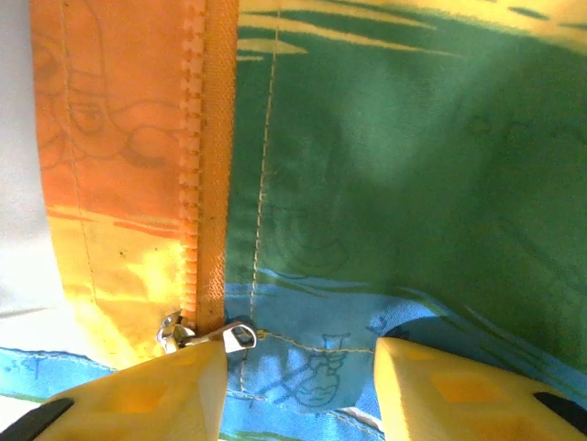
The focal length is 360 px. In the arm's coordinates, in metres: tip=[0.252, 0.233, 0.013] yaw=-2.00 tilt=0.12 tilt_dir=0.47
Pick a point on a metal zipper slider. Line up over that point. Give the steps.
Metal zipper slider: pixel (174, 335)
Going straight down, the gripper lands at: (300, 356)
Error right in the picture ≈ -0.031 m
Error up in the picture ≈ 0.008 m
Picture right, in the arm's axes = (cos(yaw), sin(yaw)) = (cos(-2.00), sin(-2.00)) = (-0.416, -0.909)
Picture up, in the arm's axes = (-sin(yaw), cos(yaw)) = (0.909, -0.416)
Move = error right × picture right + error up × picture up = -0.031 × (-0.416, -0.909) + 0.008 × (0.909, -0.416) = (0.020, 0.025) m
Target = tip + move = (0.252, 0.233) + (0.020, 0.025) = (0.272, 0.258) m
Distance to move = √(0.020² + 0.025²) = 0.032 m
Lined up already (within 0.02 m)? 0.032 ≥ 0.02, so no
